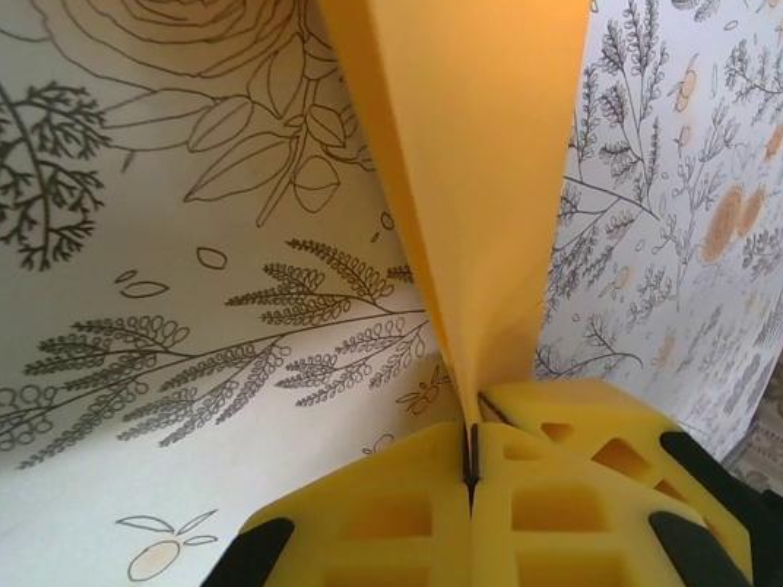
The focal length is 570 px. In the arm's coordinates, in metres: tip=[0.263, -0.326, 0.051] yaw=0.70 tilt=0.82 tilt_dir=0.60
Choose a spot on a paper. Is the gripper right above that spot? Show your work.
Paper: at (469, 111)
Spot straight below the gripper: (338, 354)
Error right in the picture ~ 0.031 m
Error up in the picture ~ 0.045 m
Picture right, in the arm's axes = (cos(yaw), sin(yaw)) = (cos(0.70), sin(0.70)) = (0.765, 0.644)
Picture up, in the arm's axes = (-sin(yaw), cos(yaw)) = (-0.644, 0.765)
Move = error right * picture right + error up * picture up = 0.031 * (0.765, 0.644) + 0.045 * (-0.644, 0.765) = (-0.005, 0.054) m
Target = tip + move = (0.263, -0.326) + (-0.005, 0.054) = (0.258, -0.272) m
Distance to move = sqrt((-0.005)**2 + 0.054**2) = 0.054 m
Lined up (within 0.02 m)? 0.054 >= 0.02, so no
